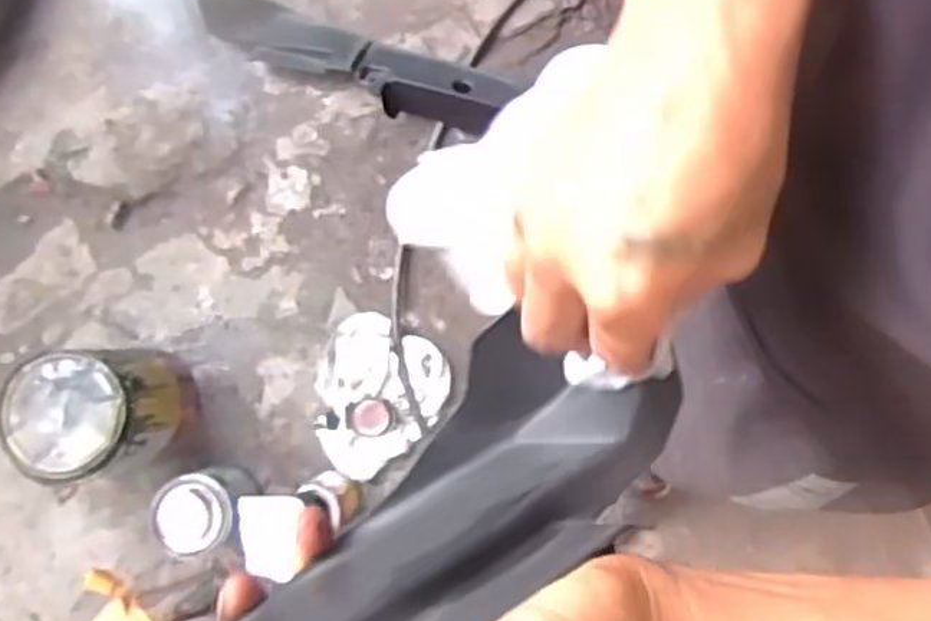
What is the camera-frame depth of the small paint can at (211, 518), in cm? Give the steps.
Edges: (155, 494), (257, 494)
Actual size across the view ≈ 13.8 cm
Size in the image = 257 - 155 = 102 px
Focal length ≈ 880 px
Distance = focal length · actual size / size in the image = 880 · 13.8 / 102 = 119.1 cm
